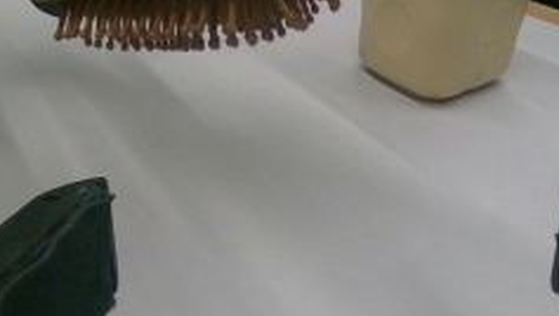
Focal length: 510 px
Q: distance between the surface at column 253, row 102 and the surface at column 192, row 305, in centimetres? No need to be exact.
16 cm

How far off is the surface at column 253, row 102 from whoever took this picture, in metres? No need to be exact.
0.32 m

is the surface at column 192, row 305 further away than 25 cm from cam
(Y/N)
N

